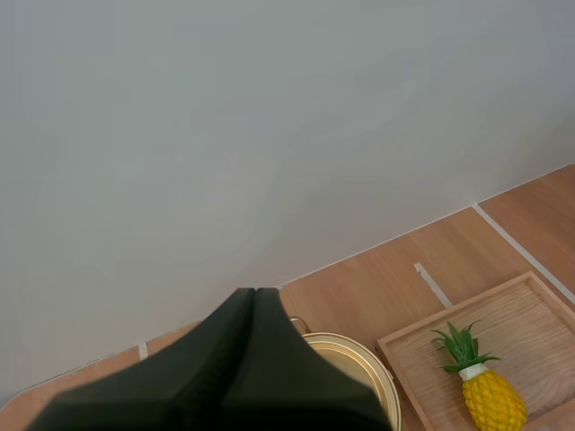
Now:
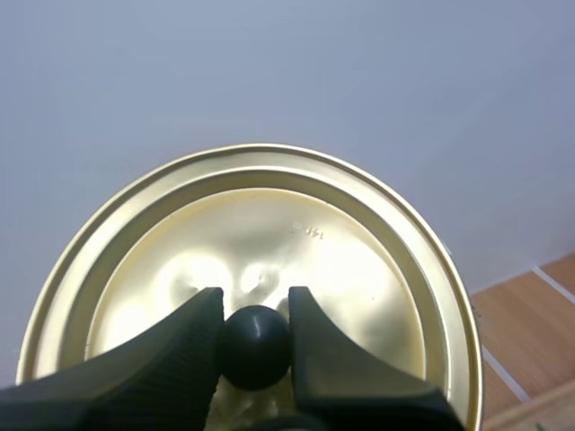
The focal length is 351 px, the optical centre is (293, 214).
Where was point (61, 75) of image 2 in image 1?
[88, 96]
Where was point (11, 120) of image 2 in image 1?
[55, 129]
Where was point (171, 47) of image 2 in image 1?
[166, 69]
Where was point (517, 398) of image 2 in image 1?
[444, 307]
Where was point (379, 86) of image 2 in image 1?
[327, 81]
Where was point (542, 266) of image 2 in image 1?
[480, 203]
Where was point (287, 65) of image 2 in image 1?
[253, 72]
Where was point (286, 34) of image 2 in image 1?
[251, 52]
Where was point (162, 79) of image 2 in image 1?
[160, 91]
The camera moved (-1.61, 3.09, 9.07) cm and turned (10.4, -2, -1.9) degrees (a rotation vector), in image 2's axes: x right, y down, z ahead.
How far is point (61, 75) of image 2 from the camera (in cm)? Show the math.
Same point in image 1: (88, 96)
Lens distortion: small
Without the rotation = (88, 96) rotated by (-10.4, 2, 1.9) degrees = (115, 159)
Parallax in y = 159 − 75 = 84 px
Pixels from centre = 159 − 214 = -55 px
Depth = (focal length × move down − pixels from centre × move ahead) ÷ parallax = (351 × 3.09 − (-55) × 9.07) ÷ 84 = (1084.59 − (-498.85)) ÷ 84 = 1583.44 ÷ 84 = 18.9 cm
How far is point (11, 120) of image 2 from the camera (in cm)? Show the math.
Same point in image 1: (55, 129)
Lens distortion: small
Without the rotation = (55, 129) rotated by (-10.4, 2, 1.9) degrees = (81, 188)
Parallax in x = 81 − 11 = 70 px
Pixels from centre = 81 − 293 = -212 px
Depth = (focal length × move right − pixels from centre × move ahead) ÷ parallax = (351 × (-1.61) − (-212) × 9.07) ÷ 70 = (-565.11 − (-1922.84)) ÷ 70 = 1357.73 ÷ 70 = 19.4 cm
